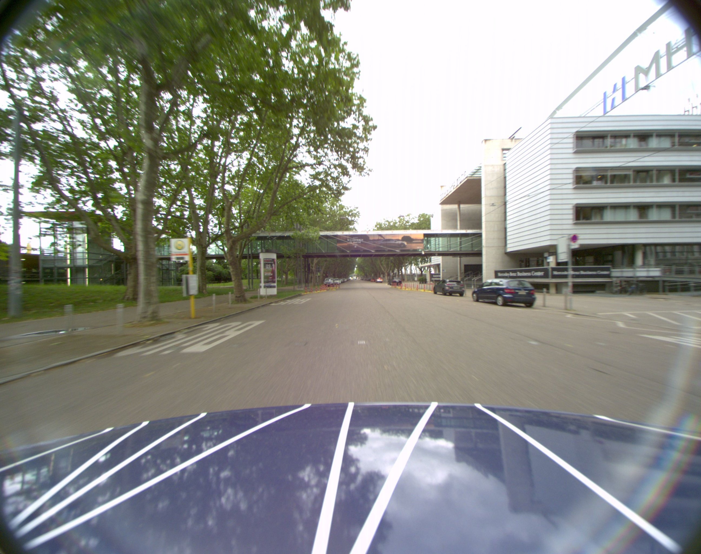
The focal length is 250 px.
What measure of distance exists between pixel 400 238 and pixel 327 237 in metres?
11.3

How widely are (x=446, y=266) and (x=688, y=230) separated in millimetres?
25400

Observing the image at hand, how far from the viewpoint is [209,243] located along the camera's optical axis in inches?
1008

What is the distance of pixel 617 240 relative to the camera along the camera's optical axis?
2019 cm

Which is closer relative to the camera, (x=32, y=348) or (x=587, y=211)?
(x=32, y=348)

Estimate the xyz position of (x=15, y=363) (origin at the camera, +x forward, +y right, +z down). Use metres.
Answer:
(5.32, -7.27, 1.81)

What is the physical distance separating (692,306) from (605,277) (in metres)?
8.40

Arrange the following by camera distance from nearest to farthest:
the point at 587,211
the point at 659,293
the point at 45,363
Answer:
the point at 45,363
the point at 659,293
the point at 587,211

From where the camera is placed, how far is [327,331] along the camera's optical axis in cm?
776

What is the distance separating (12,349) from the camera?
639 centimetres

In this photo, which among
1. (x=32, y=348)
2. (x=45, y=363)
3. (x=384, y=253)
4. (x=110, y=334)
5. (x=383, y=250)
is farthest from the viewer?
(x=383, y=250)

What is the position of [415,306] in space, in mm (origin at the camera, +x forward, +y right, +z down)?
(13673, 3524, 1460)

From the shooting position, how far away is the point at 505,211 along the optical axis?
2839 cm

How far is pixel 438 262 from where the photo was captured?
47806 millimetres

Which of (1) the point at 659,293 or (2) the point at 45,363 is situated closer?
(2) the point at 45,363

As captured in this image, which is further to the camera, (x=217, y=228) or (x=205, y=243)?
(x=217, y=228)

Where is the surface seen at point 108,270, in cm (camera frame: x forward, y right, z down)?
(3319, -3280, -126)

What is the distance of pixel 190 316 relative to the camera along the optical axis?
38.7 ft

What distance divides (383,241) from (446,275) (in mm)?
15652

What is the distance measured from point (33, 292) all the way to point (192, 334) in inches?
581

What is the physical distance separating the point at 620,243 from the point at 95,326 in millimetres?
33974

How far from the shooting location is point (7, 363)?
534 cm

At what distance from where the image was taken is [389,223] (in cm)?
7871
